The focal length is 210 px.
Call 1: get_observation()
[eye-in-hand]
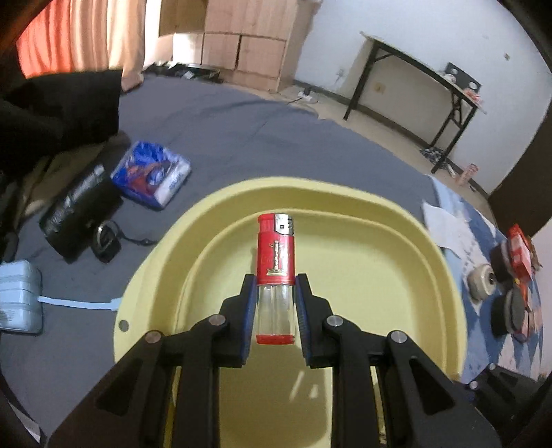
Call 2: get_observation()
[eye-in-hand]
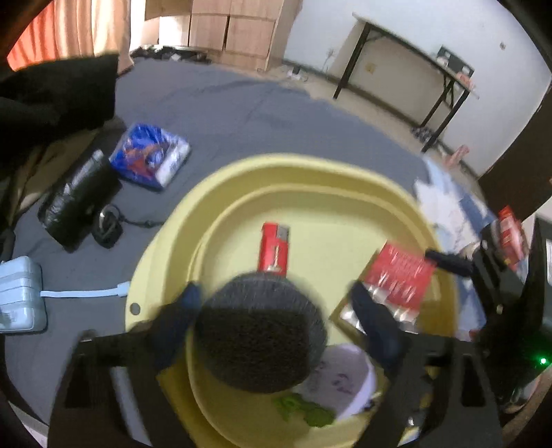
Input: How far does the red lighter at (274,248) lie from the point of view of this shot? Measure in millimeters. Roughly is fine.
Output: approximately 158 mm
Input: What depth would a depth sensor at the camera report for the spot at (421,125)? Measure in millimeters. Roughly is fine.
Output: approximately 1504 mm
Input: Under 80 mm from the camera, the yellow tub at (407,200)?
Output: no
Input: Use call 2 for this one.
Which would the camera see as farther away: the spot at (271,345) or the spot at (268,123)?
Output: the spot at (268,123)
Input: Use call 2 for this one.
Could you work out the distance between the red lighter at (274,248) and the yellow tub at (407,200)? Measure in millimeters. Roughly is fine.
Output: approximately 143 mm
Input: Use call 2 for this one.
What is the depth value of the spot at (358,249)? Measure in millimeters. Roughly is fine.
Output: approximately 182 mm
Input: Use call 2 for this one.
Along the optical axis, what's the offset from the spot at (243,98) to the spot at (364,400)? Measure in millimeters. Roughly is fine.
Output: approximately -148 mm
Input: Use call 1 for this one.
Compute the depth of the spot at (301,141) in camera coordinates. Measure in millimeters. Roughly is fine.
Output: approximately 252 mm
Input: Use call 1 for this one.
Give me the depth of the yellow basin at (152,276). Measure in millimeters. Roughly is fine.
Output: approximately 110 mm
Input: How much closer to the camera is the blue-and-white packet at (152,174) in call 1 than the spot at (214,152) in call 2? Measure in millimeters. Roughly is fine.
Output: 27 mm
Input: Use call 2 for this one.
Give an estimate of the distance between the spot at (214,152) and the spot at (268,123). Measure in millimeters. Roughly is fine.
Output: approximately 81 mm
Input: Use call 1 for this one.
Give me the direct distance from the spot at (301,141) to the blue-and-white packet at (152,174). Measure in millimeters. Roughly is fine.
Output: approximately 180 mm
